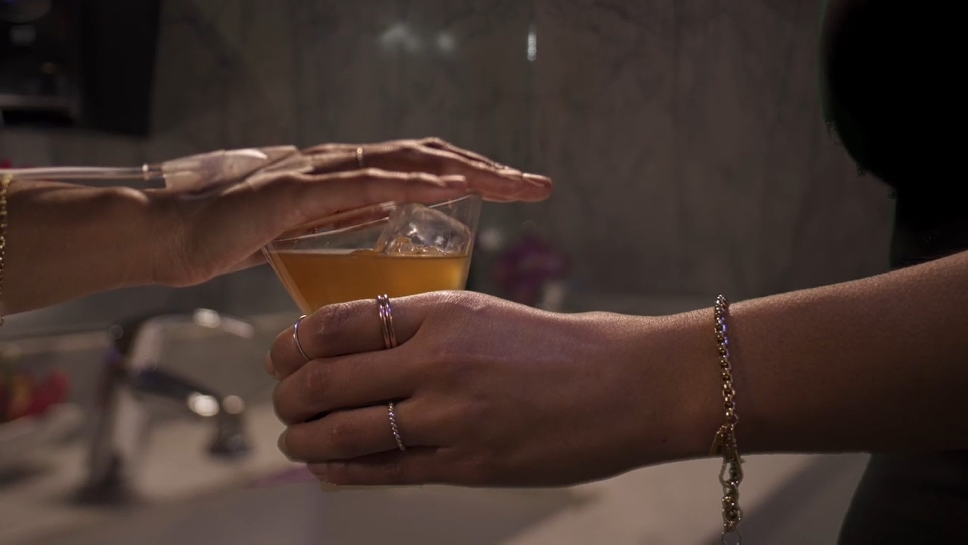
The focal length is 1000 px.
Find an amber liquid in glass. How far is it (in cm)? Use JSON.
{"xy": [363, 275], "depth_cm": 41.2}
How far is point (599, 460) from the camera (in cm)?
34.4
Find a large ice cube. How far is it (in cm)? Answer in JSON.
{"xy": [423, 232], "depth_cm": 43.1}
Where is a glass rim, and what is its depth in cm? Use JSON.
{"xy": [369, 223], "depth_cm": 43.2}
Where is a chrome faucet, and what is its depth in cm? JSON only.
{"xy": [144, 386], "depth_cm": 68.6}
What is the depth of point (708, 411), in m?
0.339
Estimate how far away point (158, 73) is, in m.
0.773
